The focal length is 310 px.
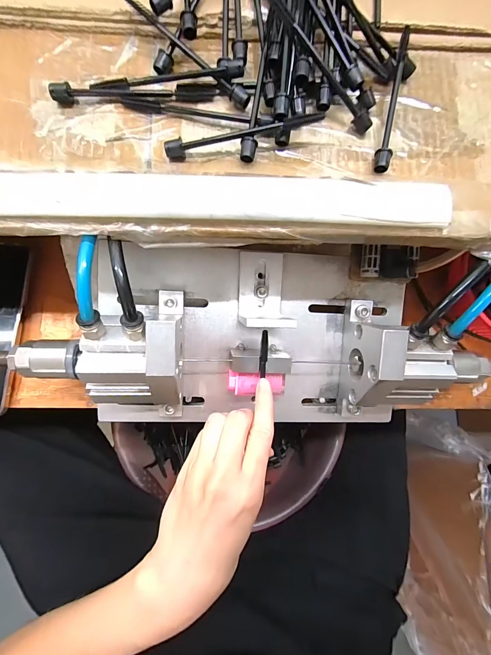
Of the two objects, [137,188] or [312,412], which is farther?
[312,412]

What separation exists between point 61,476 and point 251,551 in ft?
0.856

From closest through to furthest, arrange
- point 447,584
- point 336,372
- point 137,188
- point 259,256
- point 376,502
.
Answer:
point 137,188 → point 259,256 → point 336,372 → point 376,502 → point 447,584

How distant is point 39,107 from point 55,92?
1.7cm

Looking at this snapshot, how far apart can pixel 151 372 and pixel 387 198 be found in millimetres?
189

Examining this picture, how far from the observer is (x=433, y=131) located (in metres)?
0.215

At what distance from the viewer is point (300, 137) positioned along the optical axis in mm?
208

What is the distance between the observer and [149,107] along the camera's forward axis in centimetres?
20.6

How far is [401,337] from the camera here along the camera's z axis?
22.5cm

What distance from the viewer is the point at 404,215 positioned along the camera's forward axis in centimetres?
19.5

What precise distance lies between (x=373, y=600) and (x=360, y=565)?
0.035 m

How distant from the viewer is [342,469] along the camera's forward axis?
46.5cm

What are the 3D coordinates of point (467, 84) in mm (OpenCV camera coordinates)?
(161, -176, 224)

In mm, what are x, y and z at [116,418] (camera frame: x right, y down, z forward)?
(-116, 81, 277)

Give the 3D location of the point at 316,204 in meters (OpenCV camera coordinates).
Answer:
(0.043, -0.076, 0.190)

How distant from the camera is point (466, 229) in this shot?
204 millimetres

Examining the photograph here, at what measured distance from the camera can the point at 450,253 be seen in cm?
24.1

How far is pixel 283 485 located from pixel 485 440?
51.3cm

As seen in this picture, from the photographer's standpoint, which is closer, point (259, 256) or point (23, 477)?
point (259, 256)

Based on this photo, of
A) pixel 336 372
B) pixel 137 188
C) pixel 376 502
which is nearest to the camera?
pixel 137 188

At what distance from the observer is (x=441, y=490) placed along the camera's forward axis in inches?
25.84

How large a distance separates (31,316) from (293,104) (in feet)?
0.964
